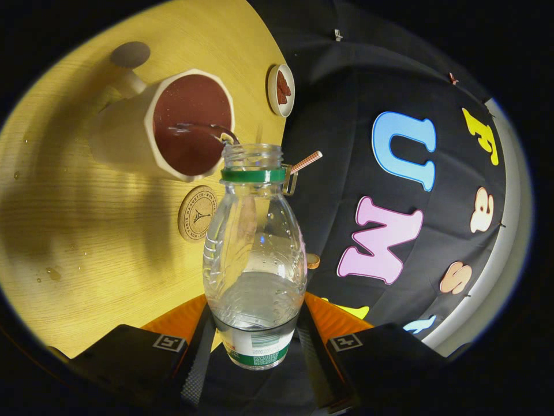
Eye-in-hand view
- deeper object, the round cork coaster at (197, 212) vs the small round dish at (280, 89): the small round dish
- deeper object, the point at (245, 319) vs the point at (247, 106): the point at (247, 106)
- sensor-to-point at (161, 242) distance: 208 mm
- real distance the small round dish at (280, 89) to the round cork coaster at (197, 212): 500 mm
